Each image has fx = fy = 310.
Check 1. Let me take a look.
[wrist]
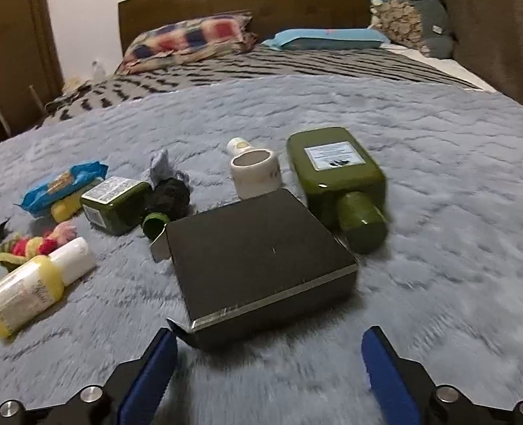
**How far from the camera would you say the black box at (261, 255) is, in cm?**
~13.2 cm

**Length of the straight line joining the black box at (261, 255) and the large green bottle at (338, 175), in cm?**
~7.1 cm

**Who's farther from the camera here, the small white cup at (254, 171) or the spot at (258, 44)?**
the spot at (258, 44)

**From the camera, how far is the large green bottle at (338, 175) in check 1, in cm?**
~17.2 cm

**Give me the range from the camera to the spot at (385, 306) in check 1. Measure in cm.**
~13.1 cm

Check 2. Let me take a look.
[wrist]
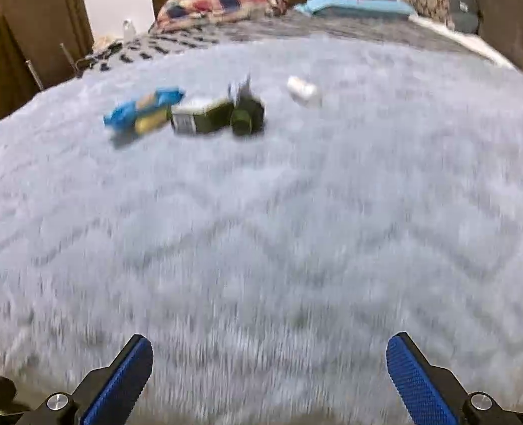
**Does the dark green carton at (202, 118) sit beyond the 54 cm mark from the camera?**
nope

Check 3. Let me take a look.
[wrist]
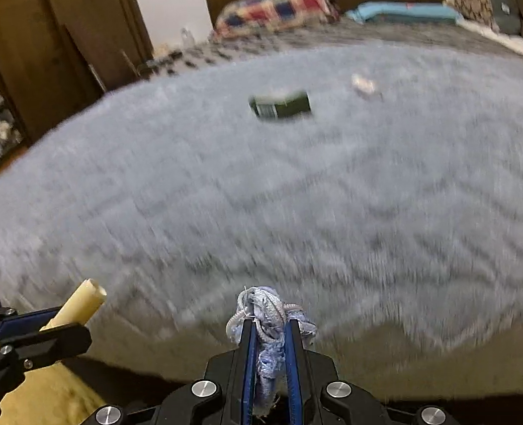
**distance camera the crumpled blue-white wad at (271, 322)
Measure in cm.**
~13.3 cm

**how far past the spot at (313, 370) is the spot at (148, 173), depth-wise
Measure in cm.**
~24.6 cm

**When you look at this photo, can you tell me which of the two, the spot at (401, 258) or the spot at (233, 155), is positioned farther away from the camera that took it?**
the spot at (233, 155)

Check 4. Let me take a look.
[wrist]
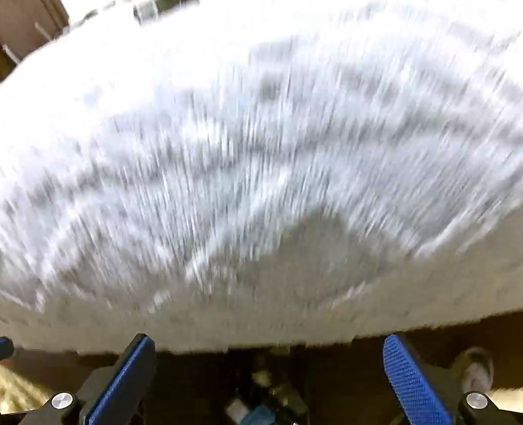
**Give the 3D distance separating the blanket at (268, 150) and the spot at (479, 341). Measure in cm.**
~53.9 cm

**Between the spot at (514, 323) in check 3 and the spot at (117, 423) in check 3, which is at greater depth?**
the spot at (514, 323) in check 3

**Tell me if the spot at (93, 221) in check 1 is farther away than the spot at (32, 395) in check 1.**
yep

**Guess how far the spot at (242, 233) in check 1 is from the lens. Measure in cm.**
~14.4 cm

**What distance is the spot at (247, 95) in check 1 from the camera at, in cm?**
~49.8 cm

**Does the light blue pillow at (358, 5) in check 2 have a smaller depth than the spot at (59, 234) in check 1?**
nope

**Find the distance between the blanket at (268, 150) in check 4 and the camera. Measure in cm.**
~11.4 cm

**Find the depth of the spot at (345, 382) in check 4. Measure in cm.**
~44.5 cm

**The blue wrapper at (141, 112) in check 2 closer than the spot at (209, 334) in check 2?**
nope

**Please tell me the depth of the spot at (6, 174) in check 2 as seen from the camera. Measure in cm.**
~32.8 cm

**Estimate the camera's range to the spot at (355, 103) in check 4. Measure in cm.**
~10.8 cm

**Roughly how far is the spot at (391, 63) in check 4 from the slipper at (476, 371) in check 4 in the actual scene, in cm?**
~46.4 cm

